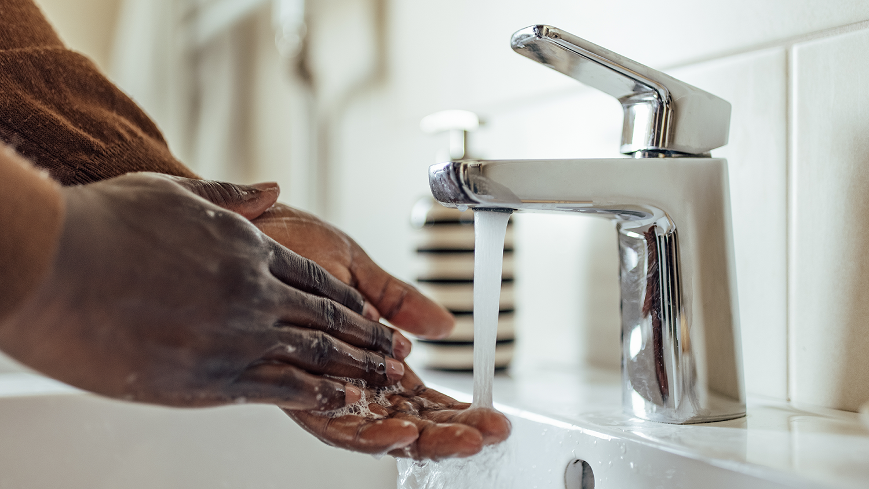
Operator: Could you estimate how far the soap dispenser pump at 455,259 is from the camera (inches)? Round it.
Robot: 21 in.
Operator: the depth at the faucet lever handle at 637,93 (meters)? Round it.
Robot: 0.38 m.
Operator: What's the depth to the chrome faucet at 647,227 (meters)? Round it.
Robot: 0.39 m.
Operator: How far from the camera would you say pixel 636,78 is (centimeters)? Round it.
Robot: 37 cm.
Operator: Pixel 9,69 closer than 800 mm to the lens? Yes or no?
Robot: Yes.
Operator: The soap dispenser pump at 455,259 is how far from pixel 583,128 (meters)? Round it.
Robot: 0.10 m.
